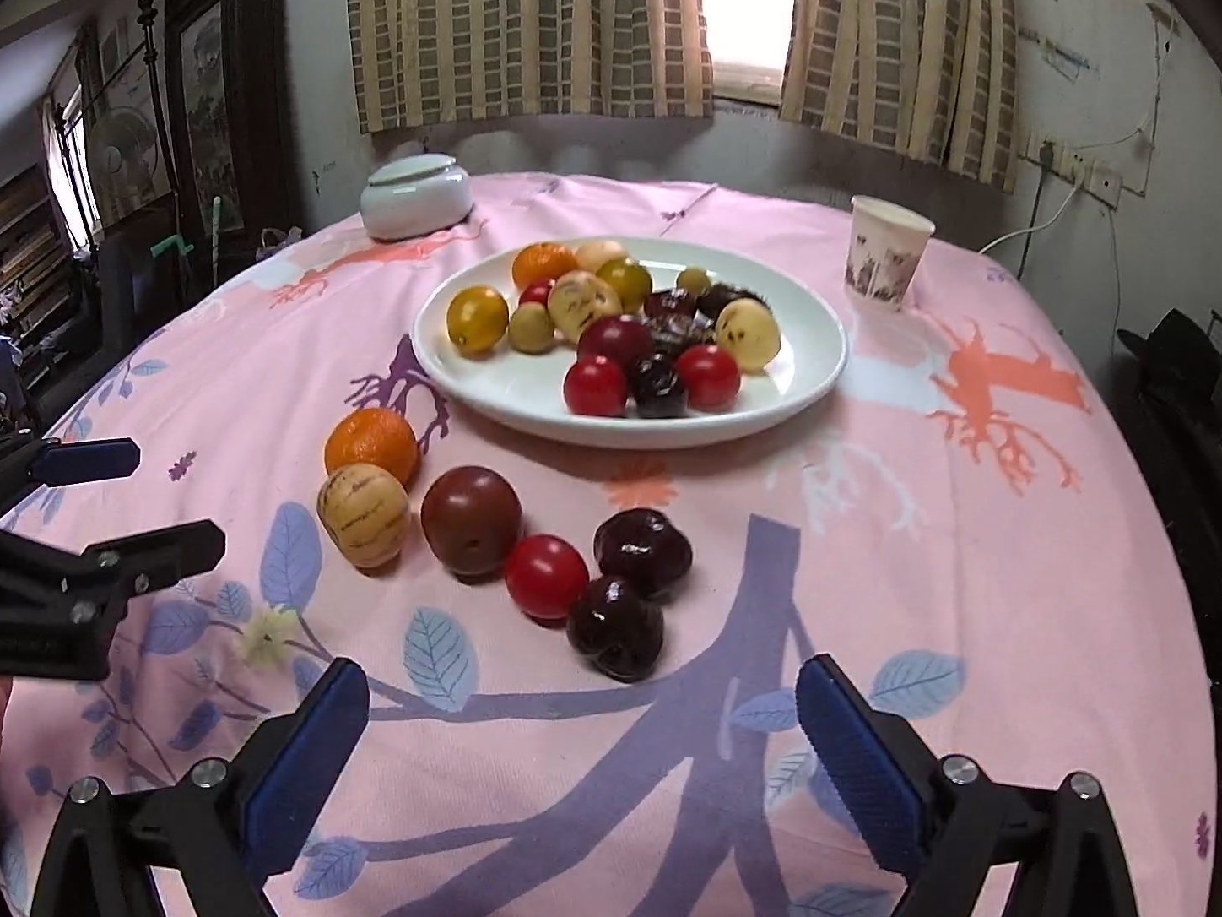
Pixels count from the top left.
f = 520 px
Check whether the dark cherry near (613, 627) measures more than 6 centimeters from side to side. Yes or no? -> No.
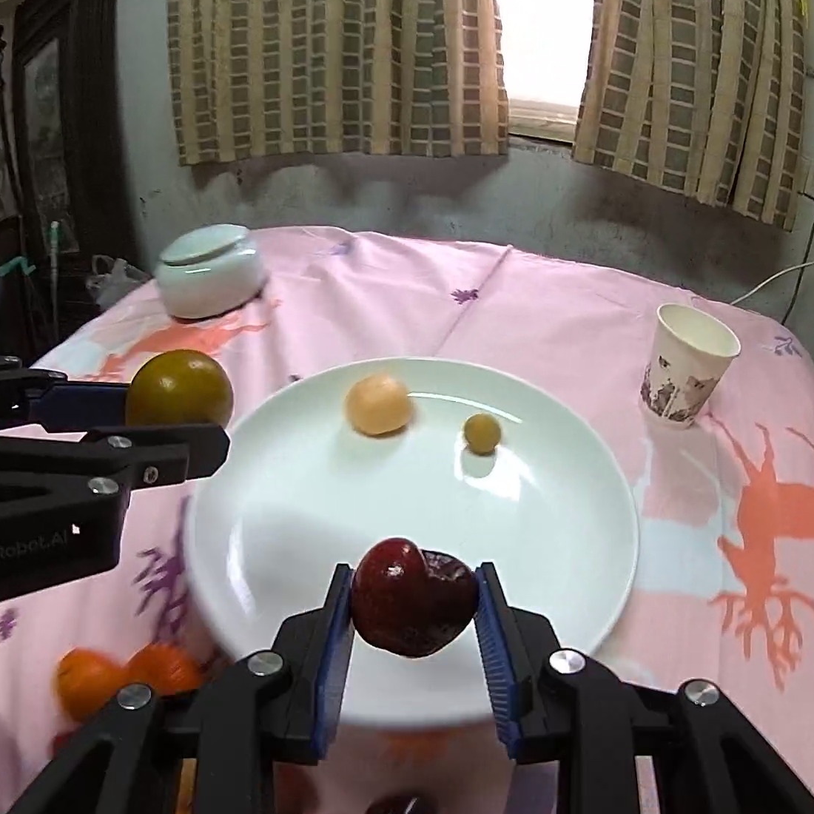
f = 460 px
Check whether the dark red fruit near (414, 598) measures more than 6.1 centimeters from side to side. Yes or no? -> No.
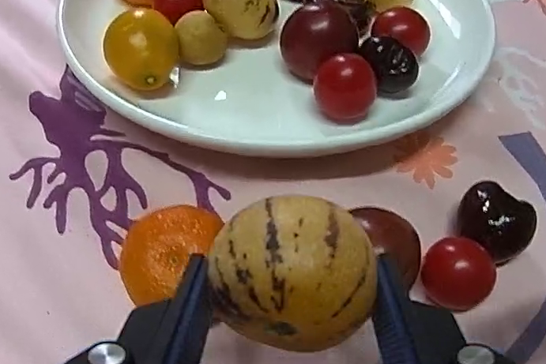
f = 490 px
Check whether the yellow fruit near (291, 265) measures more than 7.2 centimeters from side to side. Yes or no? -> No.
